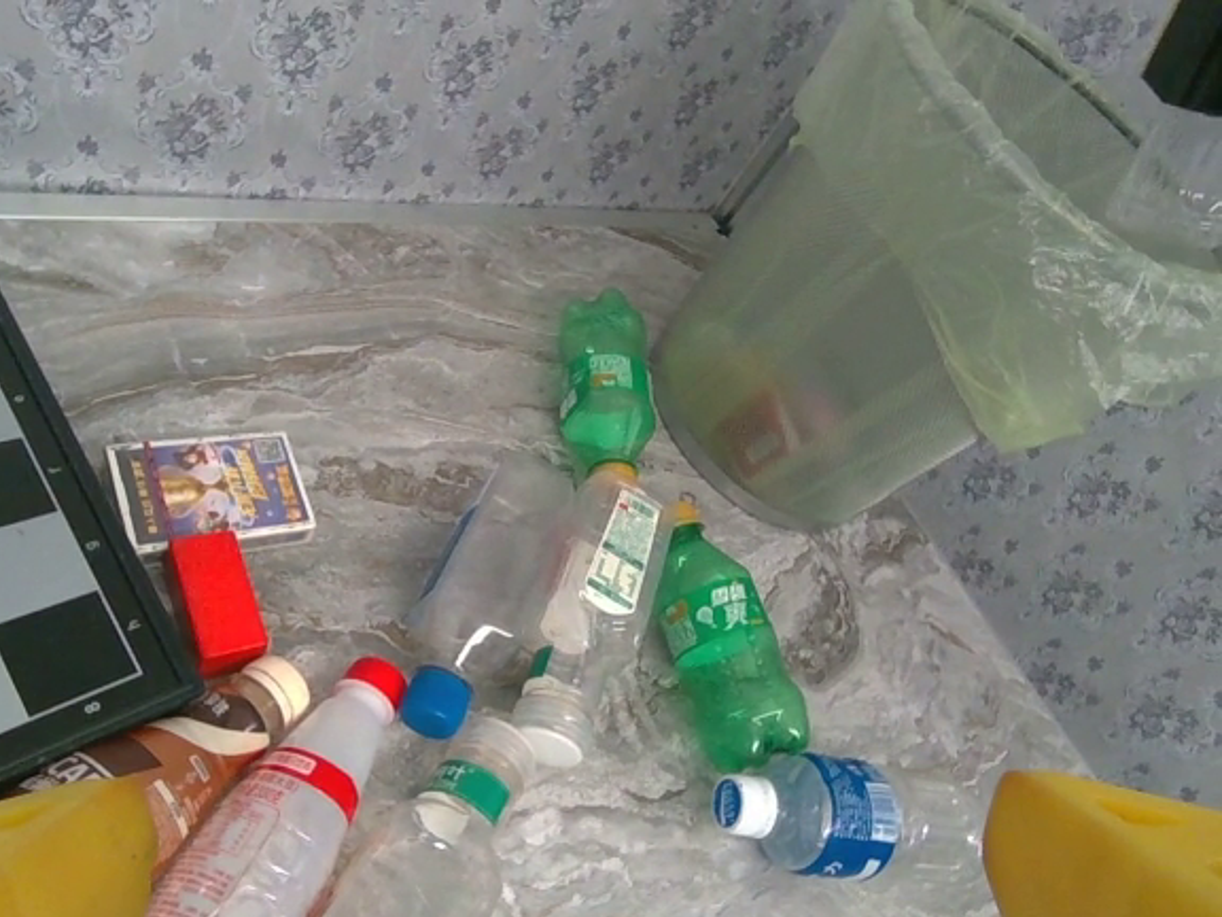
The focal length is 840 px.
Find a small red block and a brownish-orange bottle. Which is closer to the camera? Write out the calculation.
Small red block: at (206, 567), depth ~ 37.6 cm
Brownish-orange bottle: at (187, 758), depth ~ 31.7 cm
Depths: 31.7 < 37.6
Closer: brownish-orange bottle
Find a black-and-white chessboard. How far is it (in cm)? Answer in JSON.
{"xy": [18, 631], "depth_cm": 31.6}
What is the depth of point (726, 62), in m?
0.682
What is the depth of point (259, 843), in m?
0.305
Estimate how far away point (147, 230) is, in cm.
49.6
